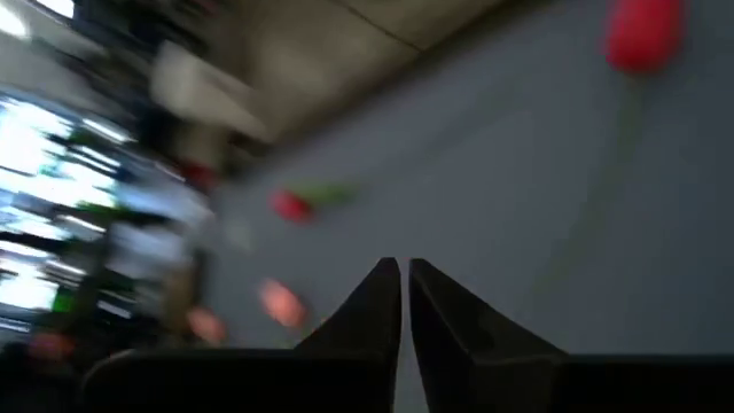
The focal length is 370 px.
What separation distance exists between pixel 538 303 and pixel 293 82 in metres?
2.40

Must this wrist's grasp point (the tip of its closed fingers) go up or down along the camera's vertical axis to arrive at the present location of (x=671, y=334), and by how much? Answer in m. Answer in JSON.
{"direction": "down", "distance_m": 0.046}

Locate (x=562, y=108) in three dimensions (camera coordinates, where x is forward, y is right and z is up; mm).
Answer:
(249, 130, 67)

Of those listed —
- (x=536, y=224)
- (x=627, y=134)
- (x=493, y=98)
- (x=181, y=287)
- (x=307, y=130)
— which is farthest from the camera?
(x=181, y=287)

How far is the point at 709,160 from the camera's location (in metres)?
0.19

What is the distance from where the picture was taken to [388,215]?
1.149 ft

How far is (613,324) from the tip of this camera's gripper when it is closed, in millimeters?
164

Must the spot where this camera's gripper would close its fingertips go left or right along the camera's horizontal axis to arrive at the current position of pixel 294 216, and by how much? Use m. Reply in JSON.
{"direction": "left", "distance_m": 0.105}

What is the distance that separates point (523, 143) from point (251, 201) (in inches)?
16.60

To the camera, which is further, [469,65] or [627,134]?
[469,65]

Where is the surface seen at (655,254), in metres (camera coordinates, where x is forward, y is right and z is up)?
(0.198, 0.153, -0.025)

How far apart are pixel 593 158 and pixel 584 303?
0.09m

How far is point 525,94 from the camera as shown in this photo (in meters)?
0.27

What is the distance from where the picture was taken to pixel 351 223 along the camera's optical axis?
38.6 cm

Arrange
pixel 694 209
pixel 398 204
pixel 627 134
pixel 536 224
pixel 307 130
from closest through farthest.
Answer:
pixel 694 209 → pixel 627 134 → pixel 536 224 → pixel 398 204 → pixel 307 130

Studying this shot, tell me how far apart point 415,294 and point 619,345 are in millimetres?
178

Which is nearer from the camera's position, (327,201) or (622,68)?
(622,68)

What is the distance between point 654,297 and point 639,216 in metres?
0.04

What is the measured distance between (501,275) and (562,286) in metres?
0.04

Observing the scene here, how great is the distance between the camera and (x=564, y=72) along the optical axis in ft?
0.83

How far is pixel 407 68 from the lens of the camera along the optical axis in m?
0.37

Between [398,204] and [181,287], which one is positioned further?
[181,287]

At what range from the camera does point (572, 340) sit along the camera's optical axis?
218 mm

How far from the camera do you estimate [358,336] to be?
0.200 ft

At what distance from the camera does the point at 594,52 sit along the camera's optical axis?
0.24m

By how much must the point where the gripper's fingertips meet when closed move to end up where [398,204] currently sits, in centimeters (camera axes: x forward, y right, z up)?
(23.4, 1.6, 2.1)

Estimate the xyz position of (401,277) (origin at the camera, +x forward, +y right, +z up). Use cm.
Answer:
(31.6, 2.7, -5.9)
